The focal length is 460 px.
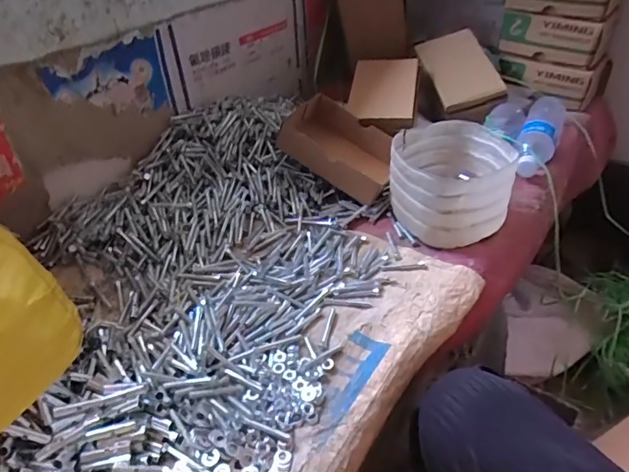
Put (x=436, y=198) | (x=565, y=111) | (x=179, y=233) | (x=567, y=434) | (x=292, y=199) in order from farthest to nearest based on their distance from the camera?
(x=565, y=111) → (x=292, y=199) → (x=179, y=233) → (x=436, y=198) → (x=567, y=434)

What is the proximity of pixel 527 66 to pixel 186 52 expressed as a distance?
2.325ft

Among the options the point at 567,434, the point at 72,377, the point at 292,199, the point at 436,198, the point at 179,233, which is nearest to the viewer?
the point at 567,434

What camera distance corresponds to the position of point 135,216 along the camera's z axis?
71.0 centimetres

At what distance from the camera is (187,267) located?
2.161ft

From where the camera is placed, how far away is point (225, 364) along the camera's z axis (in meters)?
0.506

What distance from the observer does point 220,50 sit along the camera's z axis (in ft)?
2.855

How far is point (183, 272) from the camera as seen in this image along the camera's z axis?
646mm

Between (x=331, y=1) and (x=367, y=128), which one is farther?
(x=331, y=1)

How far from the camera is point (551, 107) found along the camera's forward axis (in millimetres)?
965

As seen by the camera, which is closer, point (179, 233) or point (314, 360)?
point (314, 360)

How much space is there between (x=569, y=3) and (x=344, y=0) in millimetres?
455

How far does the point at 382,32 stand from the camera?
3.612 ft

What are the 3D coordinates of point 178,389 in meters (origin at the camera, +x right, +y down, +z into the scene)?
(-0.140, 0.158, 0.477)

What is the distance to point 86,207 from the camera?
72.0 centimetres

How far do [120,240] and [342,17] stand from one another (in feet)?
2.402

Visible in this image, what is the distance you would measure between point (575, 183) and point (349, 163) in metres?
0.587

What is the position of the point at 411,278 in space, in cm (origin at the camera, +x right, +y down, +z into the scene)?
(13.0, 5.7, 62.3)

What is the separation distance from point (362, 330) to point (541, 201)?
1.331 ft

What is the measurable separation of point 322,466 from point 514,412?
0.606 feet

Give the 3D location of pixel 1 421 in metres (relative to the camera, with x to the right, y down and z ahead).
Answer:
(-0.276, 0.164, 0.410)

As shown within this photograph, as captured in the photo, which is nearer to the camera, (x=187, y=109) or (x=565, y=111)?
(x=187, y=109)

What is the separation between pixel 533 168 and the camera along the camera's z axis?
77.3 centimetres
